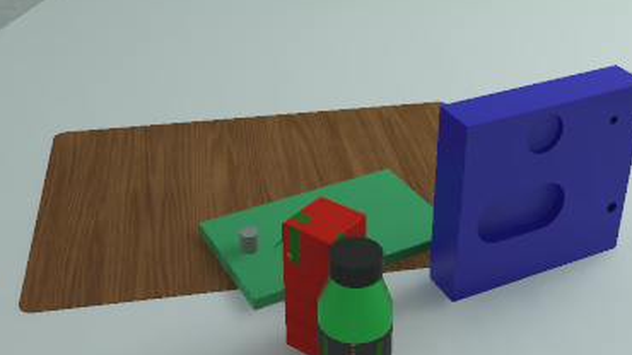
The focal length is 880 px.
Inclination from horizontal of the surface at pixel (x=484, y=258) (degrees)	90 deg
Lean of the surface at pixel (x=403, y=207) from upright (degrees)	90 deg
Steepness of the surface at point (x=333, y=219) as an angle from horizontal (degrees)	0 deg
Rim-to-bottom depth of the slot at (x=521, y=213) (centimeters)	0.9 cm
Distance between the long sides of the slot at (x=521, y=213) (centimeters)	3.8 cm
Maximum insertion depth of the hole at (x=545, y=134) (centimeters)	0.5 cm
